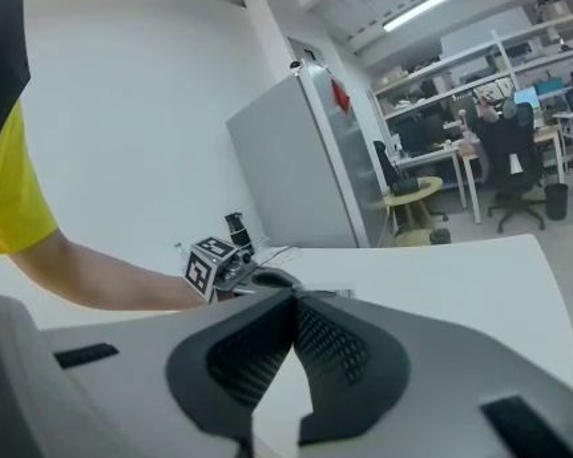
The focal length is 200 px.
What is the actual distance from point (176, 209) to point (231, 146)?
0.491 metres

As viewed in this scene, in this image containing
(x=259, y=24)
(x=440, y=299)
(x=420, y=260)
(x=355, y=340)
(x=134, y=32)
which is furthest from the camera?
(x=259, y=24)

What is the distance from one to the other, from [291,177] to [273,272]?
0.619 meters

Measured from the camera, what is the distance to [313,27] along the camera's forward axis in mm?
1435

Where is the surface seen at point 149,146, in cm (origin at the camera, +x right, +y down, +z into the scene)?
(-67.1, -37.3, 81.8)

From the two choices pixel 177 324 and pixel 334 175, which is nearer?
pixel 177 324

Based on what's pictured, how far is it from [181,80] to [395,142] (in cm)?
288.3

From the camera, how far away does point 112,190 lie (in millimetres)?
721

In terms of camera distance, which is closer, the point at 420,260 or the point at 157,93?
the point at 420,260

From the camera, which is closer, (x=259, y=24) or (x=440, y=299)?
(x=440, y=299)

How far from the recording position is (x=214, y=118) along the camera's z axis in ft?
3.403

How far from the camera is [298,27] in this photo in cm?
128.2

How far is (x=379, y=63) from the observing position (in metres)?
2.607

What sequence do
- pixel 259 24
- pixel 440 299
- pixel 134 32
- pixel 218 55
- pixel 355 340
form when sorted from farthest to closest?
pixel 259 24 > pixel 218 55 > pixel 134 32 > pixel 440 299 > pixel 355 340

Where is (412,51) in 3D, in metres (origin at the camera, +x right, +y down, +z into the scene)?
(2.258, -3.018, 2.313)

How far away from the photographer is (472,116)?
1538 millimetres

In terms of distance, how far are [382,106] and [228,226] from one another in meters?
3.029

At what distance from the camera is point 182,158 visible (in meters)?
0.924

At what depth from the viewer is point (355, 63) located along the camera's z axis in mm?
2489

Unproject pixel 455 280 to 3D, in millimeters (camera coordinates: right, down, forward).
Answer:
(375, 133, 380)

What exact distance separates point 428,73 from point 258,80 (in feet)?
8.465

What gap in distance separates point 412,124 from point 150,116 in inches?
113.37

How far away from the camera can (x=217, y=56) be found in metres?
1.026
